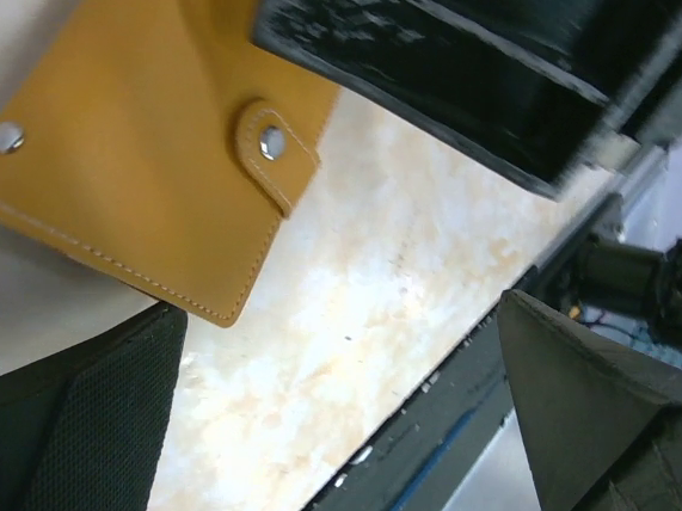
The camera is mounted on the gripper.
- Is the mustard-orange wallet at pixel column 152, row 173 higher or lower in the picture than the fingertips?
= higher
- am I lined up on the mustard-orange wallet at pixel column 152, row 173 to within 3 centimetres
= nope
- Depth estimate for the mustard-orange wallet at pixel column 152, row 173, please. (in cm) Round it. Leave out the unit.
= 13
